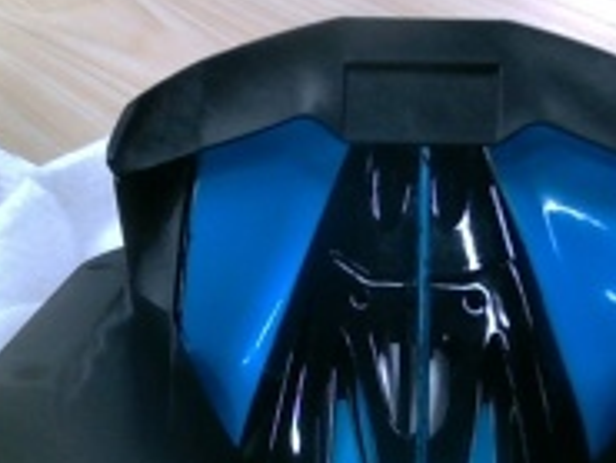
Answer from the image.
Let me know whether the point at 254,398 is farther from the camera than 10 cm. No
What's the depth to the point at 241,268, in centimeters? 7.6
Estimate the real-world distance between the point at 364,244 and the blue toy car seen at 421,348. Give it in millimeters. 12
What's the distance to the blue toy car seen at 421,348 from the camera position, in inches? 2.9
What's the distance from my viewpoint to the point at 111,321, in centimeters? 7.7
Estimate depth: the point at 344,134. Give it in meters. 0.075
